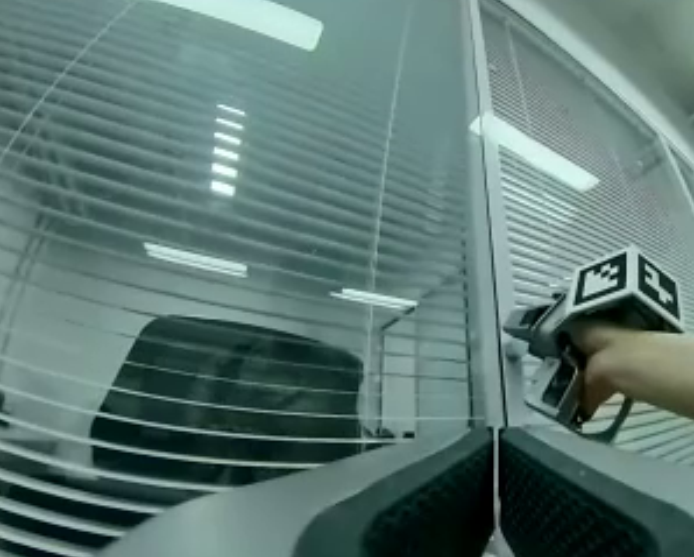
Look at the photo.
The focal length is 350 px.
From the viewpoint of this photo, the surface at (401, 290) is 0.434 m away.
From the viewpoint of this photo, the surface at (234, 227) is 0.395 m away.
From the viewpoint of this photo, the surface at (387, 101) is 0.541 m away.
From the viewpoint of this photo, the surface at (259, 54) is 0.484 m away.
From the viewpoint of this photo, the surface at (457, 52) is 0.675 m away.
From the viewpoint of this photo, the surface at (450, 201) is 0.513 m away.
The range from the camera to the surface at (576, 416) is 0.255 m.
